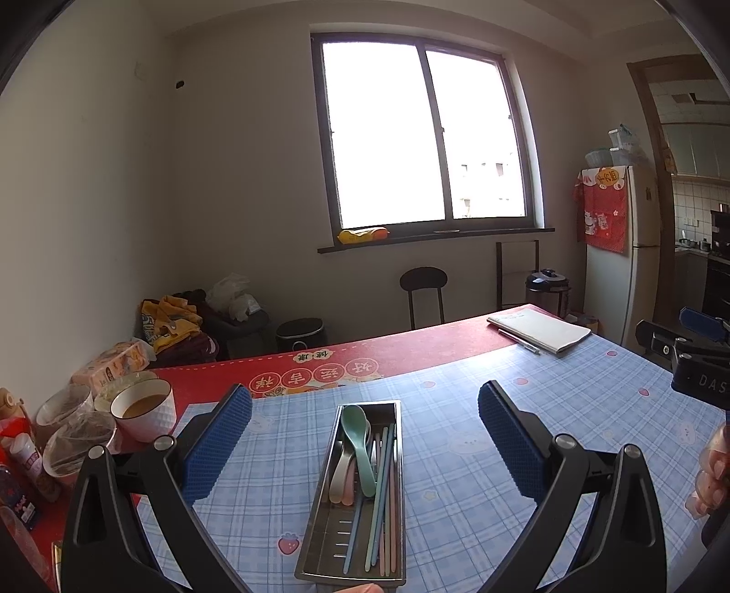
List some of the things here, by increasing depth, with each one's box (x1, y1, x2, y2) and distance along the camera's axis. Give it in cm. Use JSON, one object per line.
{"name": "pastel chopstick", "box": [370, 424, 395, 564], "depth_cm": 25.4}
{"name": "white bowl", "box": [111, 378, 177, 442], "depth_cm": 37.2}
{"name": "green spoon", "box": [341, 405, 376, 498], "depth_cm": 37.8}
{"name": "white notebook", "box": [486, 308, 591, 354], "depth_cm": 57.3}
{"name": "black trash can", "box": [276, 318, 328, 353], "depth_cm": 123.4}
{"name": "black chair", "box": [400, 266, 448, 330], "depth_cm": 141.2}
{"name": "black chair", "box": [495, 240, 540, 311], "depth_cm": 158.2}

